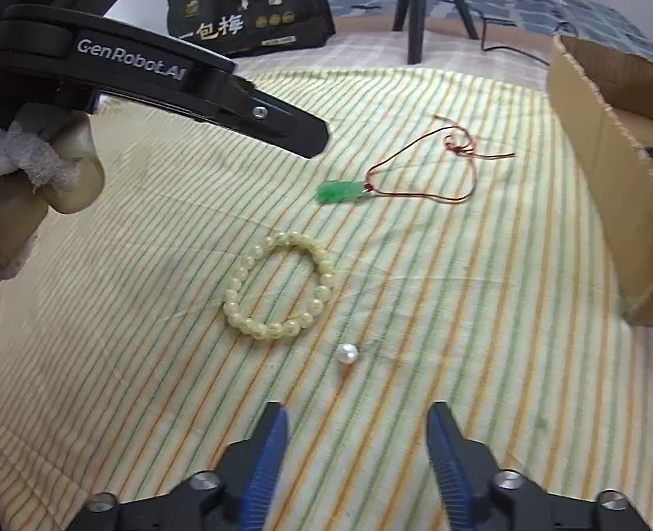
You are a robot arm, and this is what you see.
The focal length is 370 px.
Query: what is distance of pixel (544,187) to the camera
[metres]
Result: 0.194
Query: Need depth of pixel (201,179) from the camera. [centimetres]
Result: 26.0
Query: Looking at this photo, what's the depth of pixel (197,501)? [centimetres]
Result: 6.3
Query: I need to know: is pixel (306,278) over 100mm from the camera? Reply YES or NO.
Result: YES
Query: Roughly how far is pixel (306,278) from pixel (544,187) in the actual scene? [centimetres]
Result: 15.4
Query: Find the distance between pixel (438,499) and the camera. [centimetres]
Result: 10.9
